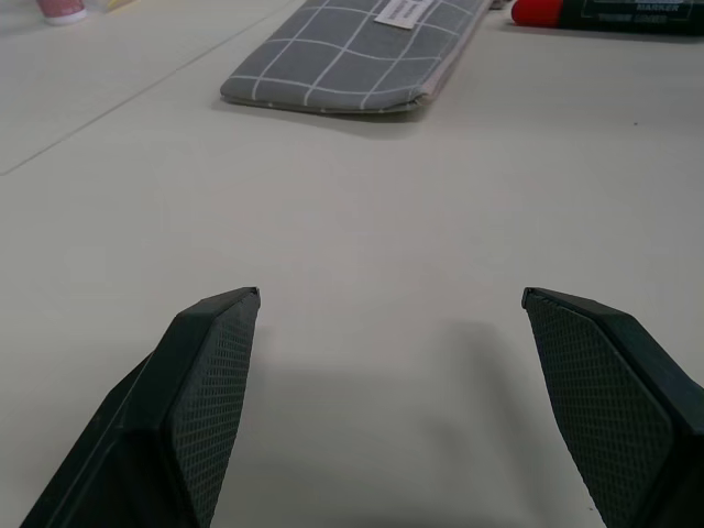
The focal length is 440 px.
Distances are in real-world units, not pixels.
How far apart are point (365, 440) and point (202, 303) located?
0.175 ft

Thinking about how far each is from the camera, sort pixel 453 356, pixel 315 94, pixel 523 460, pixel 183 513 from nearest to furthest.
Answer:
pixel 183 513 → pixel 523 460 → pixel 453 356 → pixel 315 94

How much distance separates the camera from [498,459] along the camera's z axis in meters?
0.100

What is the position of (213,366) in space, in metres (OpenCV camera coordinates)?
(-0.023, 0.017, 0.072)

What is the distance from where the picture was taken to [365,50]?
0.261 m

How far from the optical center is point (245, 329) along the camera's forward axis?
0.095m

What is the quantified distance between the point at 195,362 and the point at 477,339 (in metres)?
0.083

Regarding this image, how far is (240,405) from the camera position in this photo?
0.088 m

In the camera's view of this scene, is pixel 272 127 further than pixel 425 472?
Yes

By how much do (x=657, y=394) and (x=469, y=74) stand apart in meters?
0.250

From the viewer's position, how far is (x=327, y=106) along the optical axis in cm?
23.6

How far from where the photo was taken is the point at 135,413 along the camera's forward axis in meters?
0.058

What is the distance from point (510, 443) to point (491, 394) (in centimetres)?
1.3

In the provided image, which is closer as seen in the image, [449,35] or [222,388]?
[222,388]

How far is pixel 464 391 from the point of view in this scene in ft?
0.374

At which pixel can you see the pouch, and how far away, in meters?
[353, 56], 0.257 meters

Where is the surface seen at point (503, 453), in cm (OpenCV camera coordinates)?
(3.5, 4.4, 10.1)

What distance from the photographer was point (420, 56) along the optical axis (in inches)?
10.05
